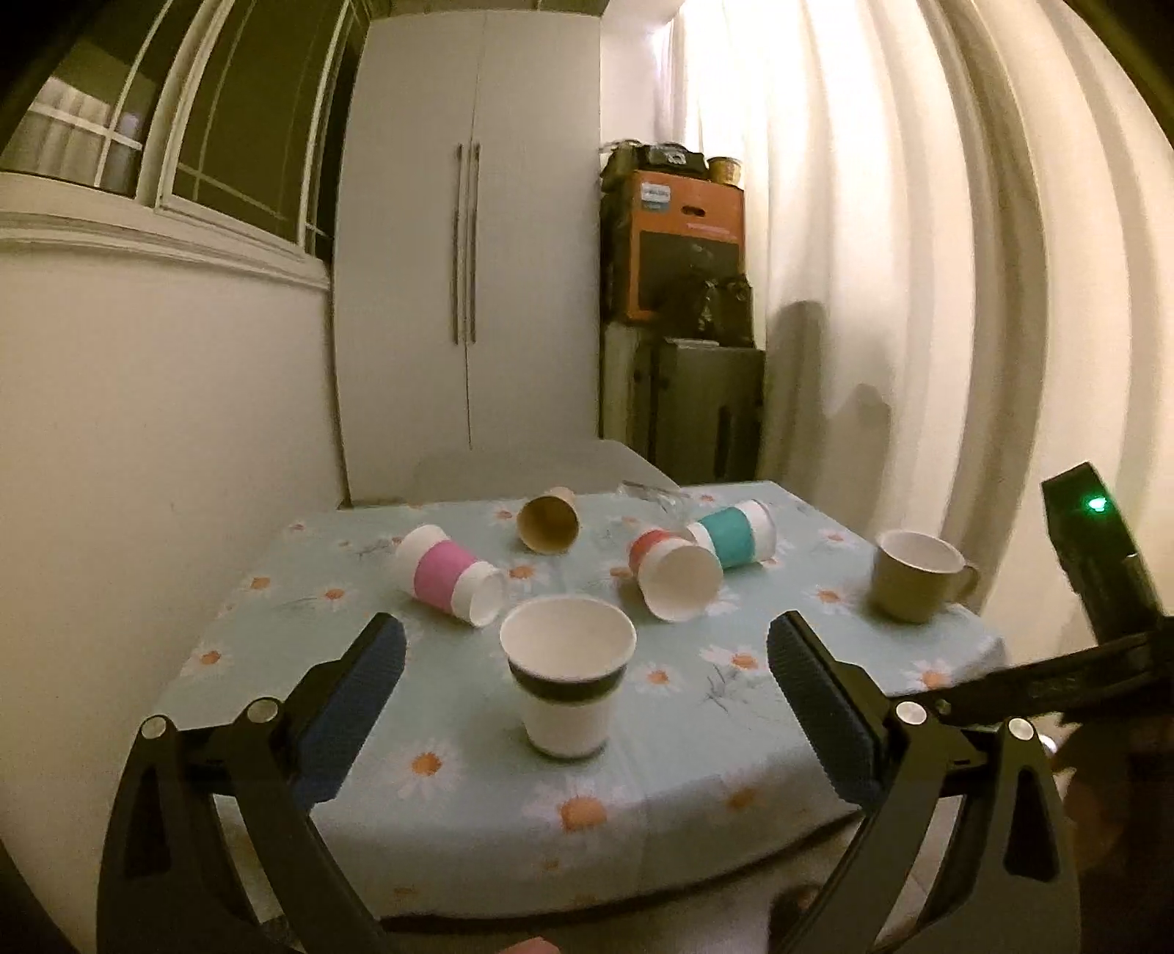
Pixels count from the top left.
Which direction should a lid resting on the olive mug be shifted in the image to cover the brown cup at pixel (549, 519) instead, right or left?
A. left
B. right
A.

Which way would a fan aimed from the red-banded cup at pixel (674, 574) at the olive mug push the air, left or right as seen by the camera?
A. right
B. left
A.

